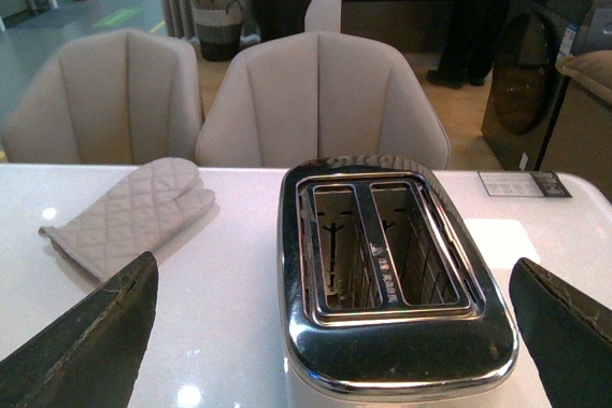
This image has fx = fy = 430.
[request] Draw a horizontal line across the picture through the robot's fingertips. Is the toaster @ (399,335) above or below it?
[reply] The toaster @ (399,335) appears below the robot's fingertips in the picture.
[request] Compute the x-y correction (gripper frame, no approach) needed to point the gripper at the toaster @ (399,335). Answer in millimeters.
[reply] Aligning the claw with the toaster @ (399,335) in the gripper frame takes 55 millimeters to the right and 151 millimeters down.
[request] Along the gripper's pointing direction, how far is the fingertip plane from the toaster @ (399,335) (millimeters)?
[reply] The approach-axis offset between the TCP and the toaster @ (399,335) is 105 millimeters.
